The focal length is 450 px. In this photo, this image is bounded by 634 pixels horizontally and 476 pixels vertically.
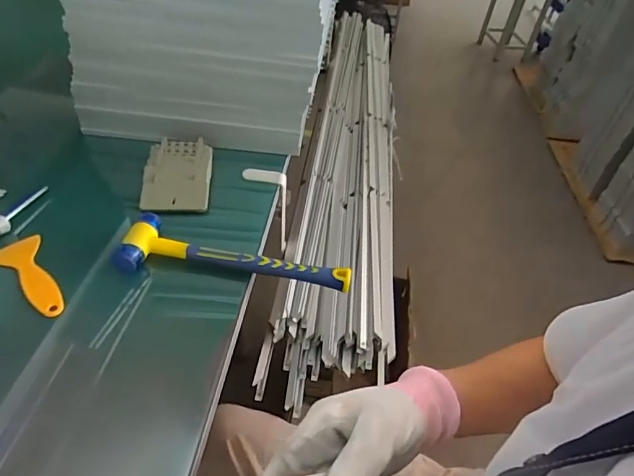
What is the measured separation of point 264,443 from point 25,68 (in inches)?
53.40

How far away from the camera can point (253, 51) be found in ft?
1.945

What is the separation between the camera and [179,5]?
567mm

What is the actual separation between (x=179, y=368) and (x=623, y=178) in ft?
5.677

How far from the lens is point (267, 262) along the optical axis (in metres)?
0.520

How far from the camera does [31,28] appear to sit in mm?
1311

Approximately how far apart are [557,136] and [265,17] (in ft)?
7.280

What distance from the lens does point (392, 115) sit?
1.091 m

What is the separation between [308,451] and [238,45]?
1.660ft

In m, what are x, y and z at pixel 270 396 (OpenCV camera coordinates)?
(-0.065, 0.222, 0.639)

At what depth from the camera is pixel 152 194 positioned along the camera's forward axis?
0.603m

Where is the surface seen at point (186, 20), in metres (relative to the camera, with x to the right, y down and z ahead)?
(-0.167, -0.276, 0.578)

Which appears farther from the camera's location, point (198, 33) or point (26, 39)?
point (26, 39)

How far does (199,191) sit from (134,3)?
246 millimetres

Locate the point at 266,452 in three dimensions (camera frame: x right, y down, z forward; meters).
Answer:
(-0.065, 0.272, 0.578)

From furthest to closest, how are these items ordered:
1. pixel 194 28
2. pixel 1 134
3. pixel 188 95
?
pixel 1 134 > pixel 188 95 > pixel 194 28

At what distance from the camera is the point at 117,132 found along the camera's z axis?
703 millimetres

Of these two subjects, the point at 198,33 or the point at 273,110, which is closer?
the point at 198,33

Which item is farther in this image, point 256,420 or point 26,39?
point 26,39

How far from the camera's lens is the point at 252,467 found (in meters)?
0.562

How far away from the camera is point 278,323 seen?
0.662 metres

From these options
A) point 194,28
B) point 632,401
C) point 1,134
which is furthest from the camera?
point 1,134

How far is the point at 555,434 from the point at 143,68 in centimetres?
63.1
